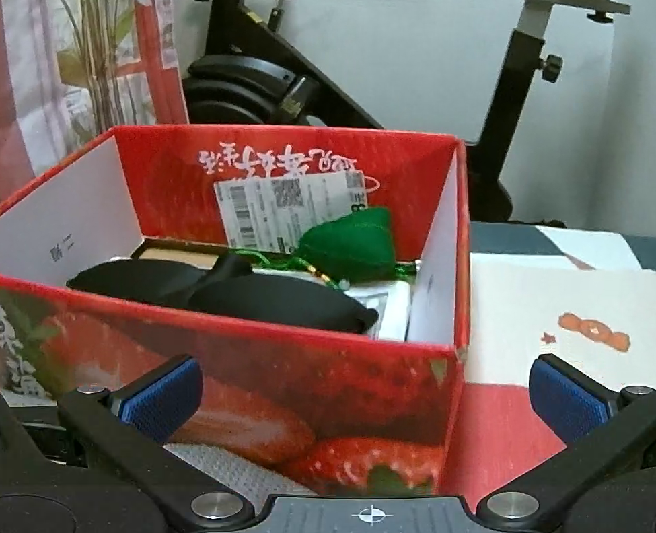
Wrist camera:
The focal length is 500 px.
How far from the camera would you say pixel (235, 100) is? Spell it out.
Ninety-eight centimetres.

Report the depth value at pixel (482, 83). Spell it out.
One hundred ten centimetres.

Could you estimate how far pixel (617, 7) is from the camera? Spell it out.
Sixty-nine centimetres.

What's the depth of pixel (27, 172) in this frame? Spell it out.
Fifty-eight centimetres.

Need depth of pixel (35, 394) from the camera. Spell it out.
Twenty-seven centimetres.

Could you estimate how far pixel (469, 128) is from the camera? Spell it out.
One hundred seventeen centimetres.

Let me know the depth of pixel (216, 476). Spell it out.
Twenty-one centimetres.

